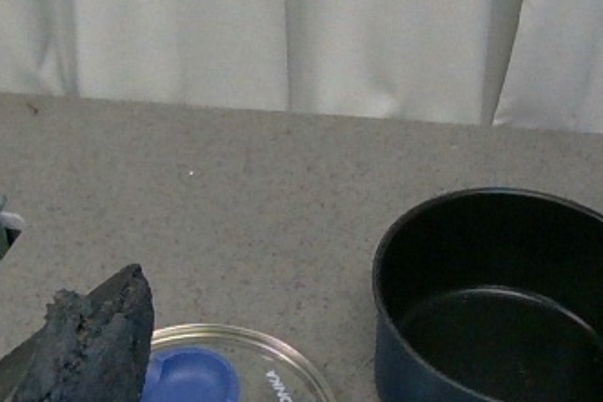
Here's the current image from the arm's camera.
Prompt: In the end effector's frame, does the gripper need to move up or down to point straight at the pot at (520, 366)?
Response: Down

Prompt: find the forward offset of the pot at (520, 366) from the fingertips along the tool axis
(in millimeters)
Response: Approximately 251 mm

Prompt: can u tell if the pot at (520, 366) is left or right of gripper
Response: Right

